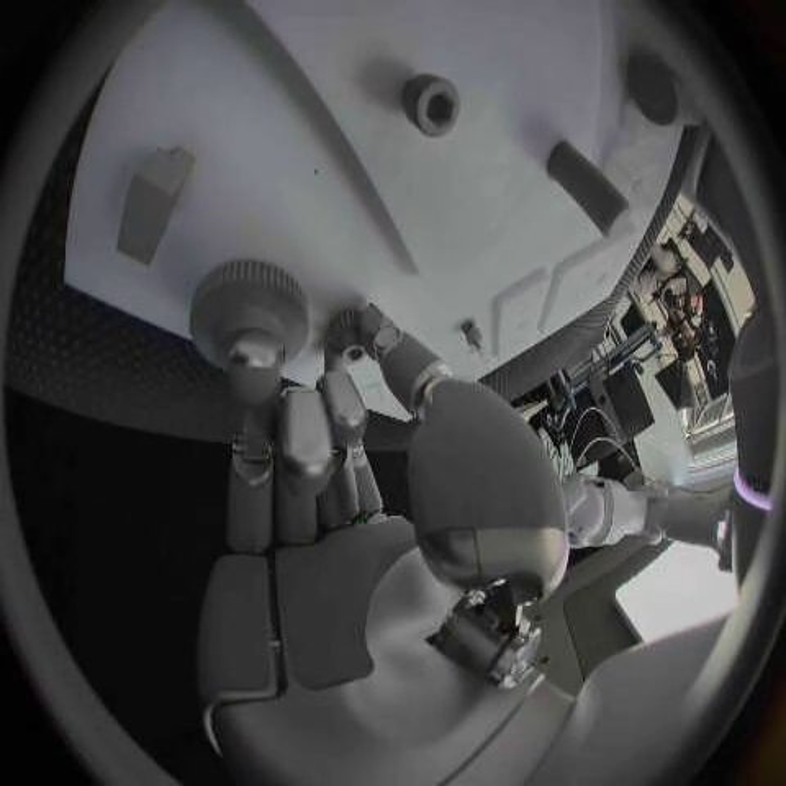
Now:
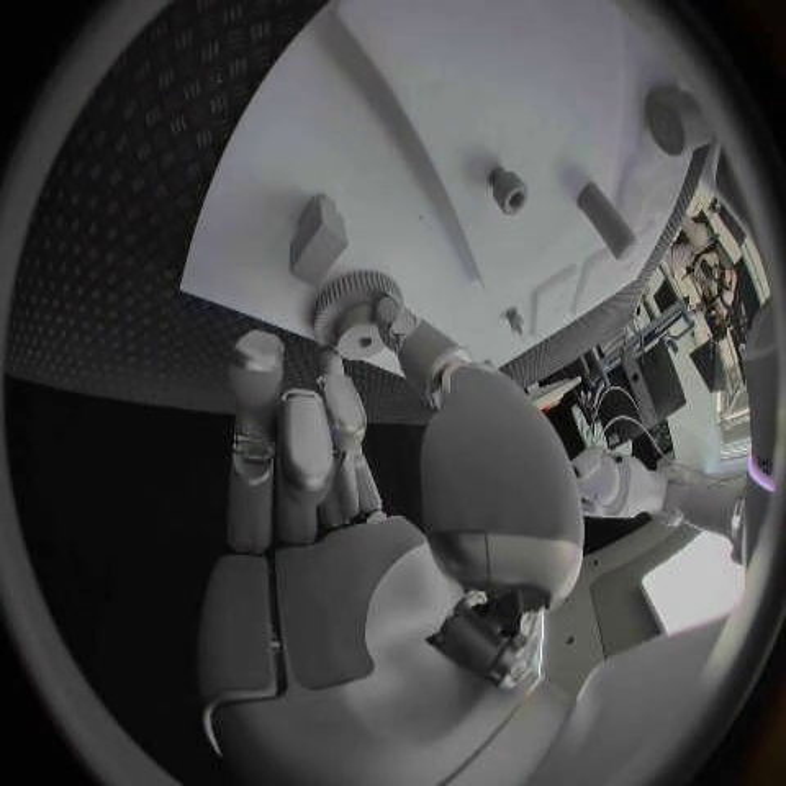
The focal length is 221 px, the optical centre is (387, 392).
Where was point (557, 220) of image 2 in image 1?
[520, 188]
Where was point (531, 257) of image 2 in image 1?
[486, 242]
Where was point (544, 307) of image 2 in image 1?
[507, 320]
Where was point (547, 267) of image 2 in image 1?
[511, 267]
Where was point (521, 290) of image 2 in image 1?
[478, 298]
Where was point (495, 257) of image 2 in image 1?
[432, 235]
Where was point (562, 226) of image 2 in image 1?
[528, 201]
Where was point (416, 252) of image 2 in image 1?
[318, 228]
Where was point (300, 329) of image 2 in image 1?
[190, 335]
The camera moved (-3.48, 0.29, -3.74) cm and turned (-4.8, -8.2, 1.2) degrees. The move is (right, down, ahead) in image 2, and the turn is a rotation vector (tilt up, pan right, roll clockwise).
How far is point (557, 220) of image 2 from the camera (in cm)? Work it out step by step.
In image 1: (520, 188)
Lens distortion: too large to triangulate
Depth by eye ≈ 9.4 cm
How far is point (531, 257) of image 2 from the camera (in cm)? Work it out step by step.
In image 1: (486, 242)
Lens distortion: too large to triangulate
Depth by eye ≈ 12.0 cm
